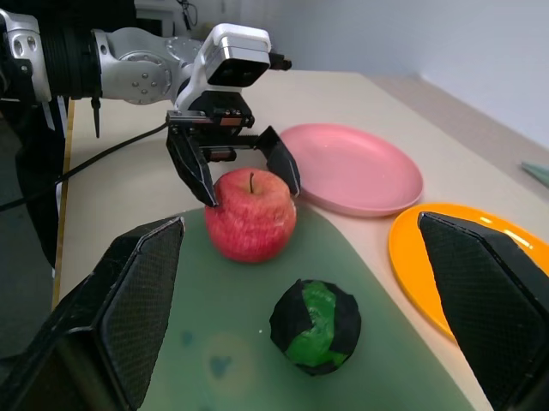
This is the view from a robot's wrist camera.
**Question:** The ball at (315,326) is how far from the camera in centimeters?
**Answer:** 20.7 cm

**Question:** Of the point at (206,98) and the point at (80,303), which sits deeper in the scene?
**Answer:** The point at (206,98)

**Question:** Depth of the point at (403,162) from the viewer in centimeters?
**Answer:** 46.4 cm

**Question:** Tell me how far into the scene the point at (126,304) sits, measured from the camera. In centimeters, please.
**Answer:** 6.4 cm

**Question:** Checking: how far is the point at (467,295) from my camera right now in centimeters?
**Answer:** 7.7 cm

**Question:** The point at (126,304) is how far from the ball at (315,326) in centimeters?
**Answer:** 16.3 cm

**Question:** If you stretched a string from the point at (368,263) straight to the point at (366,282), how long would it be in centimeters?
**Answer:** 2.5 cm

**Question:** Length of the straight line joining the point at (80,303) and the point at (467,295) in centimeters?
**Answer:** 8.1 cm

